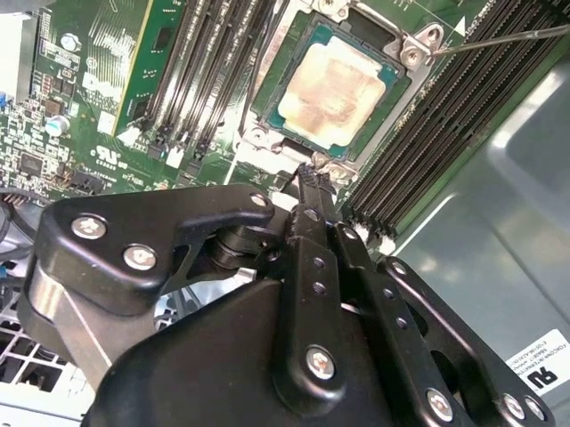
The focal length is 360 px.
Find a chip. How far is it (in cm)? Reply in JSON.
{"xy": [30, 165], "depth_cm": 20.0}
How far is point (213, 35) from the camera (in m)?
0.16
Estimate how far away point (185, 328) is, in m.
0.06
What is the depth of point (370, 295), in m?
0.09
